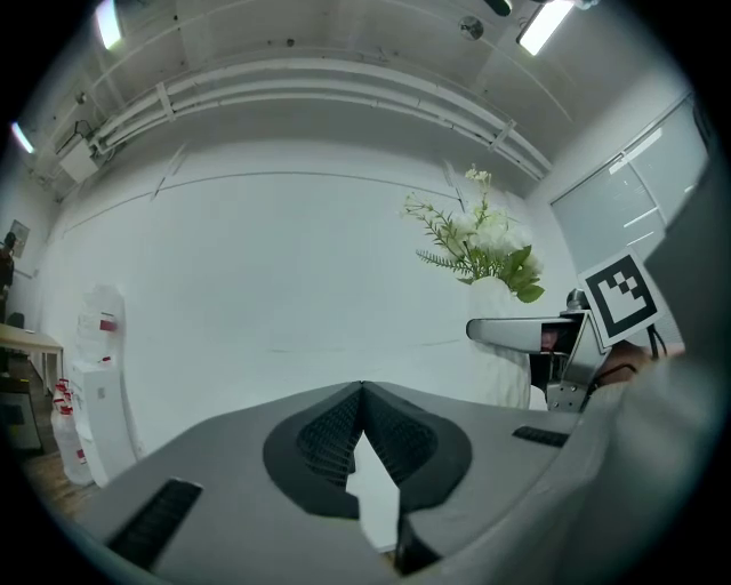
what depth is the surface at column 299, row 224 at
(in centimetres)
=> 101.3 centimetres.
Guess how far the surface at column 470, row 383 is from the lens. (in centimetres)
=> 95.2 centimetres.
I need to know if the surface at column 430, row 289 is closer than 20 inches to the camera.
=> No.
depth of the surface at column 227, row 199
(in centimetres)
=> 95.0 centimetres.
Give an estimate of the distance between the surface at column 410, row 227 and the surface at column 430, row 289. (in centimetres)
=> 47.5 centimetres.
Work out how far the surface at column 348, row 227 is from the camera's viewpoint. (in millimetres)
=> 1079 millimetres.
